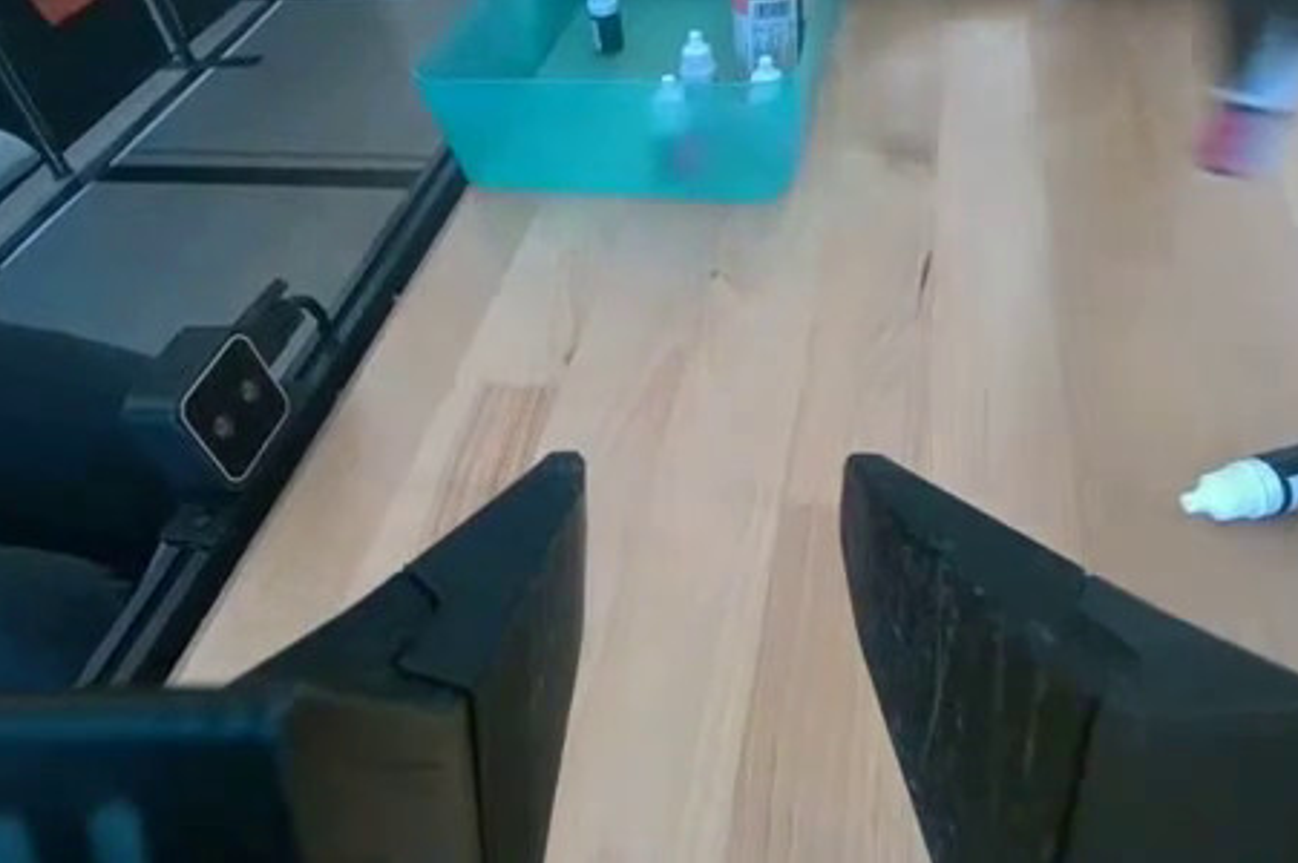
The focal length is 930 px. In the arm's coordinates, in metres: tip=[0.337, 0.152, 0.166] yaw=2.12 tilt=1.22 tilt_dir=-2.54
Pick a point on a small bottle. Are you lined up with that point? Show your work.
Small bottle: at (1293, 478)
Going straight down, the gripper lands: below the picture
Error right in the picture ≈ 0.167 m
Error up in the picture ≈ 0.114 m
Picture right, in the arm's axes = (cos(yaw), sin(yaw)) = (cos(2.12), sin(2.12)) = (-0.522, 0.853)
Picture up, in the arm's axes = (-sin(yaw), cos(yaw)) = (-0.853, -0.522)
Move = error right × picture right + error up × picture up = 0.167 × (-0.522, 0.853) + 0.114 × (-0.853, -0.522) = (-0.184, 0.083) m
Target = tip + move = (0.337, 0.152) + (-0.184, 0.083) = (0.153, 0.235) m
Distance to move = √((-0.184)² + 0.083²) = 0.202 m
Lined up (within 0.02 m)? 0.202 ≥ 0.02, so no
